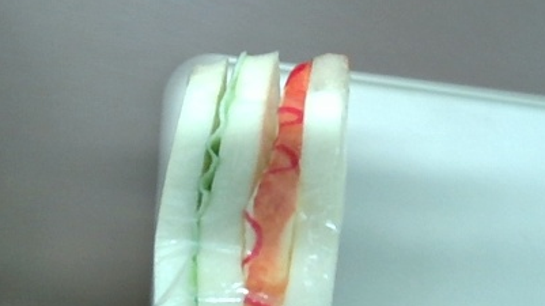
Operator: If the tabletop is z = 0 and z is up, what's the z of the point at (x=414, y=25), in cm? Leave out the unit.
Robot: 0.0
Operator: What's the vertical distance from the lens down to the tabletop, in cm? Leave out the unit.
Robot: 36.9
